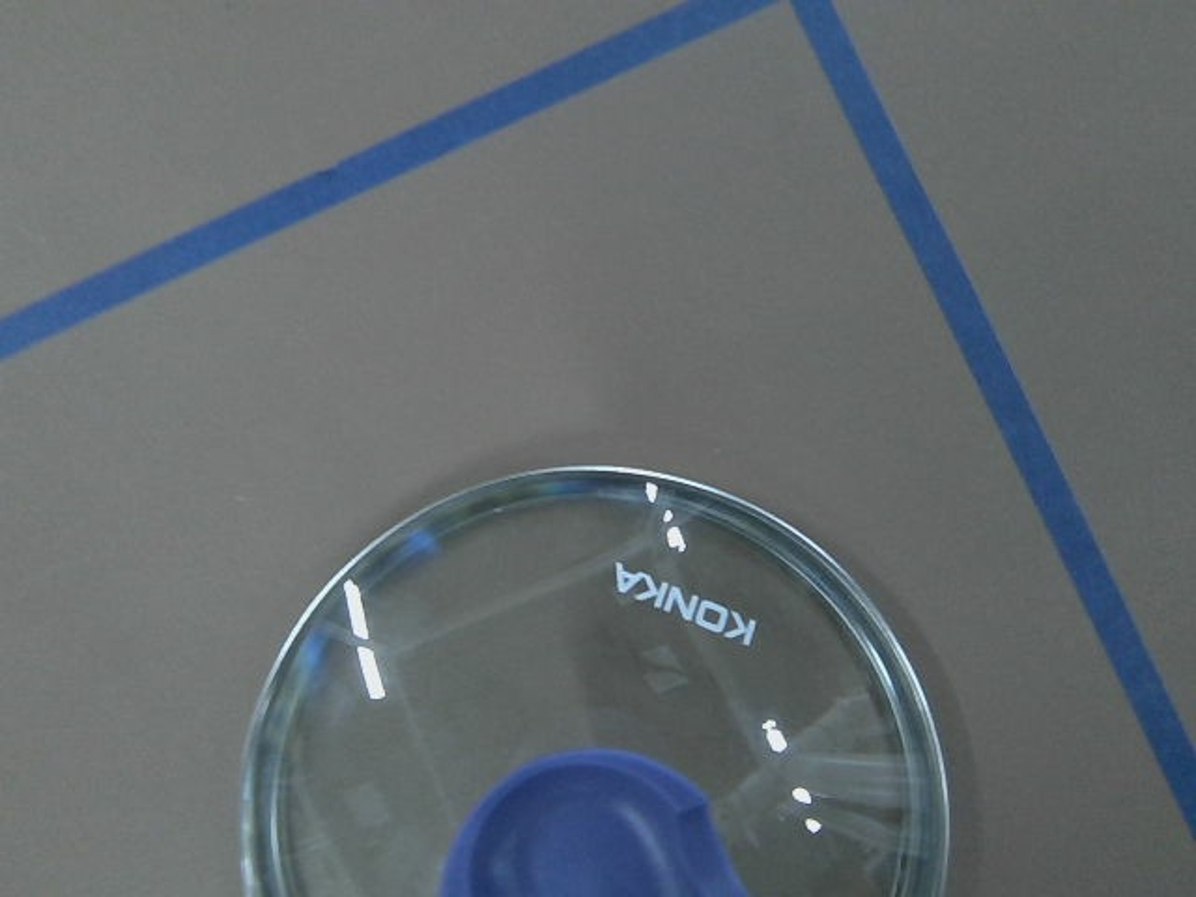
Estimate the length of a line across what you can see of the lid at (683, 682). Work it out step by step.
Physical size ≈ 16.9 cm
Edges: (268, 682), (916, 682)
Size in the image = 916 − 268 = 648 px
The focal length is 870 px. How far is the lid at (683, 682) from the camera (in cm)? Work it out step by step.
Distance from the camera = focal length × physical size ÷ size in the image = 870 × 16.9 ÷ 648 = 22.7 cm
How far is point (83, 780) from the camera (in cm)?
22.6
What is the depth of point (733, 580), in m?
0.23
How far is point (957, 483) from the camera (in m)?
0.23
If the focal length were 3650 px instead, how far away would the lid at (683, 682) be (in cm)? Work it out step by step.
Distance from the camera = focal length × physical size ÷ size in the image = 3650 × 16.9 ÷ 648 = 95.2 cm
